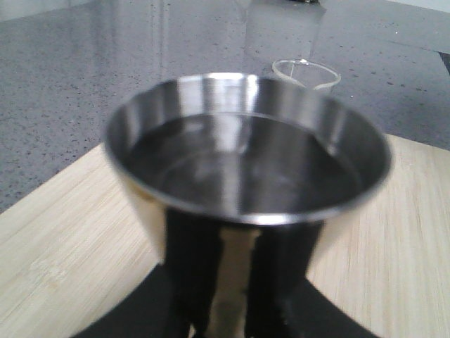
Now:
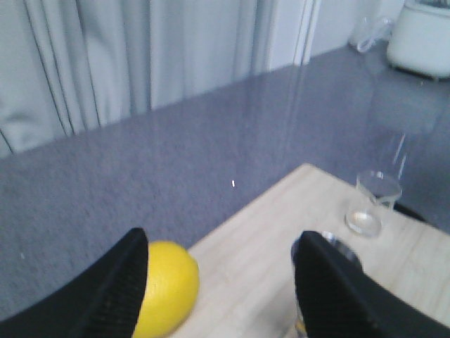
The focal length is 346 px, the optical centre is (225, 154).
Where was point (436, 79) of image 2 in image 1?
[307, 1]
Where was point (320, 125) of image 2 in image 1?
[198, 45]
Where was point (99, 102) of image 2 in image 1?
out of view
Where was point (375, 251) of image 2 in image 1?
hidden
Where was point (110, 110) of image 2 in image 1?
out of view
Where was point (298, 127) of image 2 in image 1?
[170, 48]
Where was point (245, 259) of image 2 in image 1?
[92, 239]
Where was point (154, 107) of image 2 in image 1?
out of view
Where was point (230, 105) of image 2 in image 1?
[66, 28]
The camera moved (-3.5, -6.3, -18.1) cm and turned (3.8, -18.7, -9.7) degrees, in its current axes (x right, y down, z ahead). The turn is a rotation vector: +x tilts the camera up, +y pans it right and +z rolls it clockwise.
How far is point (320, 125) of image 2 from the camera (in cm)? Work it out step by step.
Match in image 1: (198, 45)
Lens distortion: small
Corrected for the turn = (198, 45) rotated by (-3.8, 18.7, 9.7) degrees = (329, 73)
Shift in y = 73 − 125 = -52 px
Pixels from centre = 73 − 154 = -81 px
Depth = (focal length × move down − pixels from centre × move ahead) / shift = (346 × (-6.3) − (-81) × (-18.1)) / (-52) = (-2179.8 − 1466.1) / (-52) = -3645.9 / (-52) = 70.1 cm
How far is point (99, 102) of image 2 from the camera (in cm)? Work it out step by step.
Match in image 1: out of view, so can't triangulate
Estimated depth ≈ 60.7 cm
